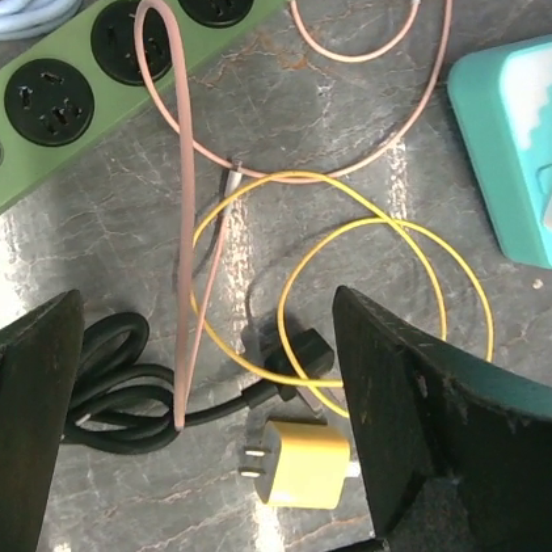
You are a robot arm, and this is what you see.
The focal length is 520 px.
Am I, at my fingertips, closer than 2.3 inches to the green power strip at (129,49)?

No.

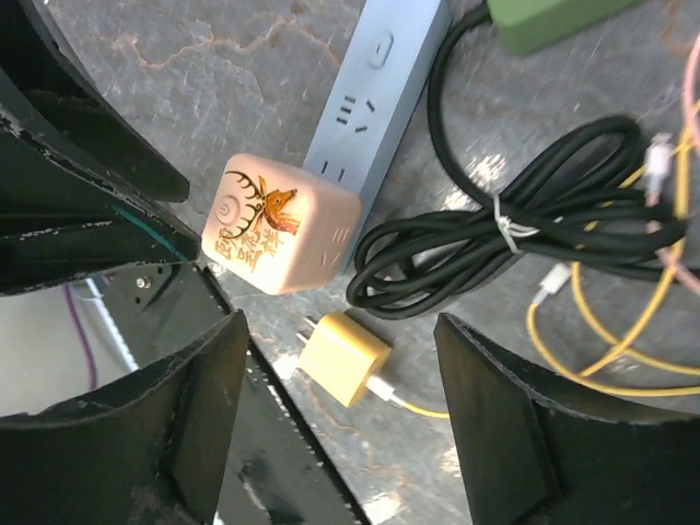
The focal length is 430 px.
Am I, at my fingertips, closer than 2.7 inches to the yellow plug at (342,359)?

No.

